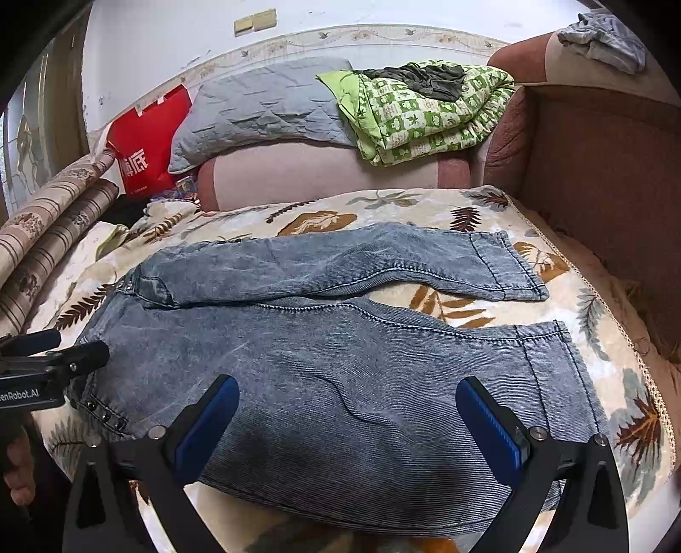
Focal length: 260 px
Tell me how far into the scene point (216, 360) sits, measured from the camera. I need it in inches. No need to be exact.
around 8 inches
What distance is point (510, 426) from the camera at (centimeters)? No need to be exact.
around 7 centimeters
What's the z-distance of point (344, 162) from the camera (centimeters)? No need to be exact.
around 58 centimeters
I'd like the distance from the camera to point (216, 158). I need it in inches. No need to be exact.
around 24 inches
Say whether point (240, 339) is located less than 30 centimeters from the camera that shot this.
yes
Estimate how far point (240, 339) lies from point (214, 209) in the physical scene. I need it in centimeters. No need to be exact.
around 60 centimeters
